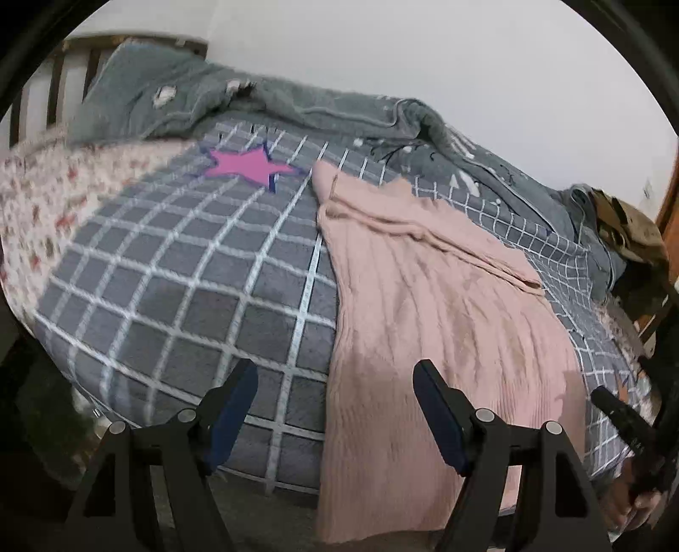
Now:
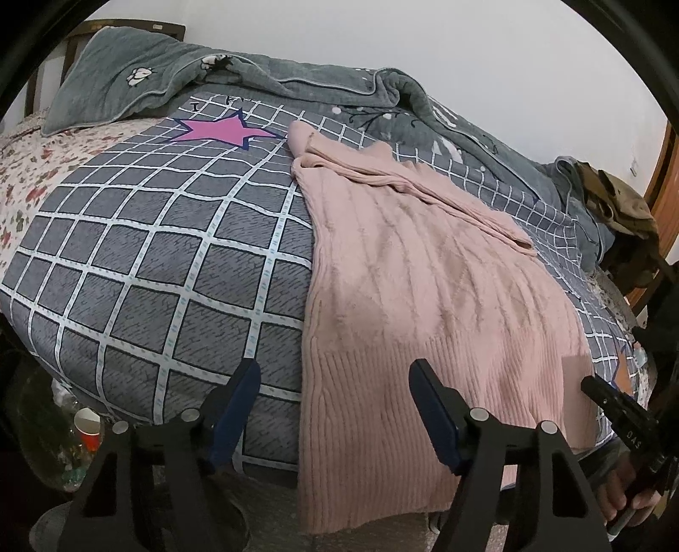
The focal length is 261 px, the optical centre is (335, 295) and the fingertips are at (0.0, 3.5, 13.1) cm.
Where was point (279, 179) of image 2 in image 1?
[306, 231]
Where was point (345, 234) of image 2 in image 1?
[366, 293]
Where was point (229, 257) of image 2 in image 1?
[265, 317]
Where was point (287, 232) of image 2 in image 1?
[315, 292]
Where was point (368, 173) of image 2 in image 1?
[388, 221]
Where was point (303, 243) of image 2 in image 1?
[329, 304]
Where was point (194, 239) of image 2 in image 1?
[232, 297]
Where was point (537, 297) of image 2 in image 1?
[537, 345]
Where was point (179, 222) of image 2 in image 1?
[216, 278]
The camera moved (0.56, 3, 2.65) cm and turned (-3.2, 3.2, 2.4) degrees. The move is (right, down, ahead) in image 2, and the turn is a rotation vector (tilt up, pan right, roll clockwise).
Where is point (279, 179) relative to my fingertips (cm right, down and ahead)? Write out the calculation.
In image 1: (306, 231)
Lens distortion: too large to triangulate
Estimated depth ≈ 21.4 cm
Right of the camera ≈ -5.1 cm
Down from the camera ≈ -10.4 cm
From the fingertips = (right, down, depth) − fingertips = (-5.1, -10.4, 21.4) − (0.0, 3.5, 13.1) = (-5.1, -13.9, 8.3) cm
Between the fingers? no
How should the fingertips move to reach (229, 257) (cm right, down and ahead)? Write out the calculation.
In image 1: (265, 317)
Lens distortion: small
With the camera's turn undone = (265, 317) rotated by (3.2, -3.2, -2.4) degrees = (250, 306)
Parallax in y = 306 − 257 = 49 px
Pixels from centre = 306 − 295 = 11 px
Depth = (focal length × move down − pixels from centre × move ahead) ÷ parallax = (261 × 3 − 11 × 2.65) ÷ 49 = (783 − 29.15) ÷ 49 = 753.85 ÷ 49 = 15.4 cm
Right of the camera ≈ -6.7 cm
Down from the camera ≈ -2.4 cm
From the fingertips = (right, down, depth) − fingertips = (-6.7, -2.4, 15.4) − (0.0, 3.5, 13.1) = (-6.7, -5.9, 2.3) cm
Between the fingers? no
